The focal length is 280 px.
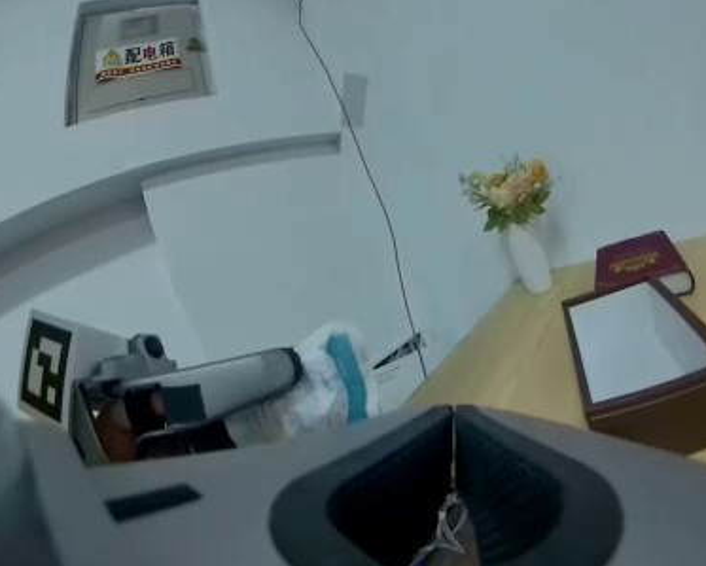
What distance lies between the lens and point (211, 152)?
84.0cm

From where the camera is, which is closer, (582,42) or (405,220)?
(582,42)

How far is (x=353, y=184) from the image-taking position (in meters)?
1.07

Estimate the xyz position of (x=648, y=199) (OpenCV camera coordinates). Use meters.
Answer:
(0.607, -0.176, 0.375)

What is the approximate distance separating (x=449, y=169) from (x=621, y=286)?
2.114ft

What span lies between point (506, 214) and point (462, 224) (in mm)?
284

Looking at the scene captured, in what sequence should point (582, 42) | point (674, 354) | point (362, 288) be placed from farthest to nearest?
point (362, 288) → point (582, 42) → point (674, 354)

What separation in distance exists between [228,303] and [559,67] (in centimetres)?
106.6

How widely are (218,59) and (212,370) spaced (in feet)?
3.73

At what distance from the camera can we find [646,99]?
0.30 m

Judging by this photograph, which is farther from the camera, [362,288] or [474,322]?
[362,288]

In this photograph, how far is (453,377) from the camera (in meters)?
0.48

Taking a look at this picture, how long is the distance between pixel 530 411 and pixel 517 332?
0.717ft

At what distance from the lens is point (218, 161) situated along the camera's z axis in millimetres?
878

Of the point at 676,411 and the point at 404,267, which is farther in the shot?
the point at 404,267

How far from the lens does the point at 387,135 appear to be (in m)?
0.94

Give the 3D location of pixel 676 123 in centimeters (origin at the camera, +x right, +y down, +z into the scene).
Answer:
(60.3, -31.8, 27.1)

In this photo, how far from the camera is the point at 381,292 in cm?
107.5

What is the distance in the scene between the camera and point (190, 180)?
2.758ft

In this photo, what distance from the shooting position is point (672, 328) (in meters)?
0.17

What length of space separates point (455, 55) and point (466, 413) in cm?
89.4

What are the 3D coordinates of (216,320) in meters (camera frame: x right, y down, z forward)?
(-0.396, 0.109, 0.845)

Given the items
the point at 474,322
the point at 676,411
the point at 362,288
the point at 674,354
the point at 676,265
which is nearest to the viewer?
the point at 676,411
